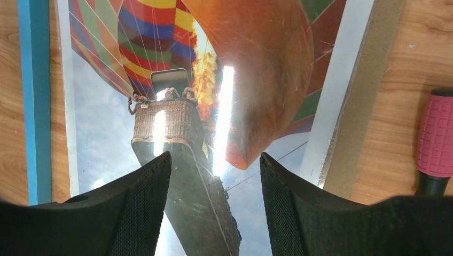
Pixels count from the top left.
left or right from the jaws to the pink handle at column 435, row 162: right
